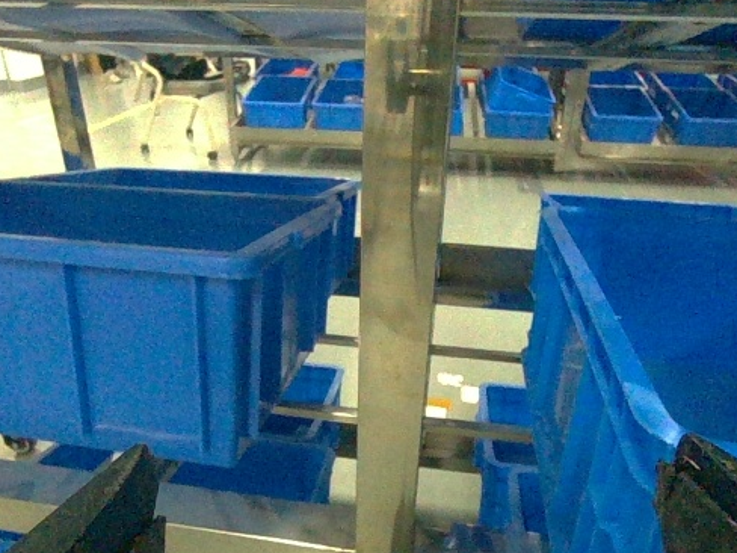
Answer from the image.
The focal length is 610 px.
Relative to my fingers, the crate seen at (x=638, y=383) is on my right.
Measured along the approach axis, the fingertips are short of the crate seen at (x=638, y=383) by 0.156 meters.
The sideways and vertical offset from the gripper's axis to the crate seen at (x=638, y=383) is 0.121 meters right and 0.095 meters down.
